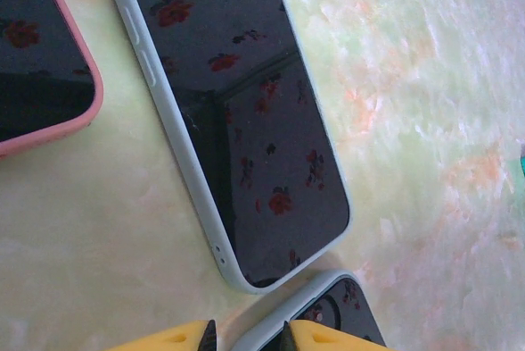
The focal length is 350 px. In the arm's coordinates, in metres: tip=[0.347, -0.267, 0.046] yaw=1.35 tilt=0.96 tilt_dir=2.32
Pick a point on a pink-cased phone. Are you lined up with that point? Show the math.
Pink-cased phone: at (14, 71)
Going straight down, the gripper lands at: (193, 308)
Error right in the image ≈ -0.061 m
Error up in the image ≈ 0.059 m
Image right, in the arm's axes = (cos(yaw), sin(yaw)) = (cos(1.35), sin(1.35)) = (0.219, 0.976)
Image up, in the arm's axes = (-sin(yaw), cos(yaw)) = (-0.976, 0.219)
Move = error right × image right + error up × image up = -0.061 × (0.219, 0.976) + 0.059 × (-0.976, 0.219) = (-0.071, -0.047) m
Target = tip + move = (0.347, -0.267) + (-0.071, -0.047) = (0.276, -0.314) m
Length of the move = √((-0.071)² + (-0.047)²) = 0.085 m
Lined up (within 0.02 m)? 0.085 ≥ 0.02, so no
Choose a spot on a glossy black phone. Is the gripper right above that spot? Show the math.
Glossy black phone: at (357, 313)
Going straight down, the gripper lands at: (193, 308)
Error right in the image ≈ 0.074 m
Error up in the image ≈ -0.003 m
Image right, in the arm's axes = (cos(yaw), sin(yaw)) = (cos(1.35), sin(1.35)) = (0.219, 0.976)
Image up, in the arm's axes = (-sin(yaw), cos(yaw)) = (-0.976, 0.219)
Move = error right × image right + error up × image up = 0.074 × (0.219, 0.976) + (-0.003) × (-0.976, 0.219) = (0.019, 0.072) m
Target = tip + move = (0.347, -0.267) + (0.019, 0.072) = (0.366, -0.195) m
Length of the move = √(0.019² + 0.072²) = 0.074 m
Lined up (within 0.02 m)? 0.074 ≥ 0.02, so no
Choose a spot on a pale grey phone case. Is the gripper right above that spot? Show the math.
Pale grey phone case: at (310, 290)
Going straight down, the gripper lands at: (193, 308)
Error right in the image ≈ 0.048 m
Error up in the image ≈ 0.007 m
Image right, in the arm's axes = (cos(yaw), sin(yaw)) = (cos(1.35), sin(1.35)) = (0.219, 0.976)
Image up, in the arm's axes = (-sin(yaw), cos(yaw)) = (-0.976, 0.219)
Move = error right × image right + error up × image up = 0.048 × (0.219, 0.976) + 0.007 × (-0.976, 0.219) = (0.004, 0.048) m
Target = tip + move = (0.347, -0.267) + (0.004, 0.048) = (0.351, -0.219) m
Length of the move = √(0.004² + 0.048²) = 0.048 m
Lined up (within 0.02 m)? 0.048 ≥ 0.02, so no
